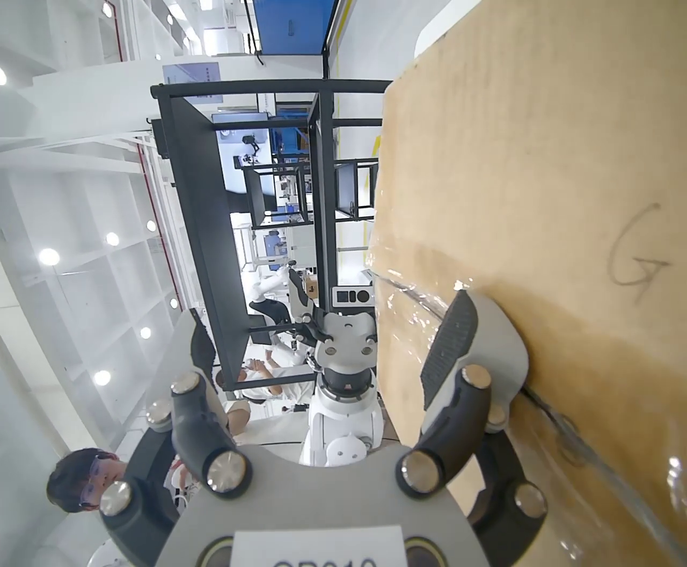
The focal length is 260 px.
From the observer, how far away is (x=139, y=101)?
250.3 centimetres

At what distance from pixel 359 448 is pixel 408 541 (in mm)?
323

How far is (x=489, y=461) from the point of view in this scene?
0.072 meters

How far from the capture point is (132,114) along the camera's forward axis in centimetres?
253.9

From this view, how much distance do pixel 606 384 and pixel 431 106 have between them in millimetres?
124

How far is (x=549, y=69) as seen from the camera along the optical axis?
0.217ft

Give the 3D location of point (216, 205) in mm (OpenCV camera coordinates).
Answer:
(-352, -206, 739)

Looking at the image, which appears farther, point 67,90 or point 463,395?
point 67,90

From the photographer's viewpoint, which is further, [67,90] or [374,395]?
[67,90]

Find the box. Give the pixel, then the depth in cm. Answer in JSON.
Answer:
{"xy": [536, 188], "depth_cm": 7.7}

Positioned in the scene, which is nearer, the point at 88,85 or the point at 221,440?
the point at 221,440

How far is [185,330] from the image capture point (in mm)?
101

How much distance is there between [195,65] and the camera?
2.447 metres

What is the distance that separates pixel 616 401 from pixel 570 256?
39mm

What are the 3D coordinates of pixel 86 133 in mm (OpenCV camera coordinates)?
(-2678, -1537, 2543)

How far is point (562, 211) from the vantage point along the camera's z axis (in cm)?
7.0

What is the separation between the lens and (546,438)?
8.0 cm

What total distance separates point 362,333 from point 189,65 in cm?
342.7
